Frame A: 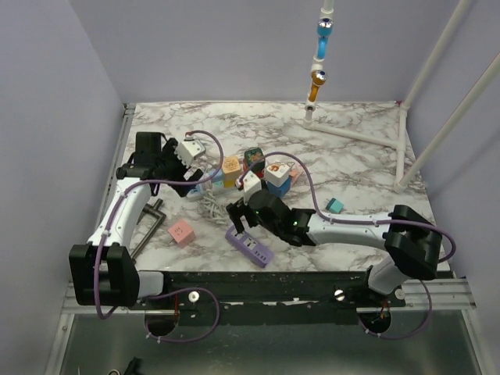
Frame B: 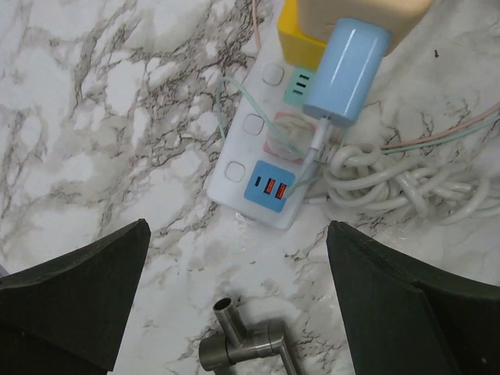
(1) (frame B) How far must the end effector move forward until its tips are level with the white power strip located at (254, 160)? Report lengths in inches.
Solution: 3.9 inches.
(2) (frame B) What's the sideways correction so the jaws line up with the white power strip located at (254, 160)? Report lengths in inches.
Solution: Right by 0.3 inches.
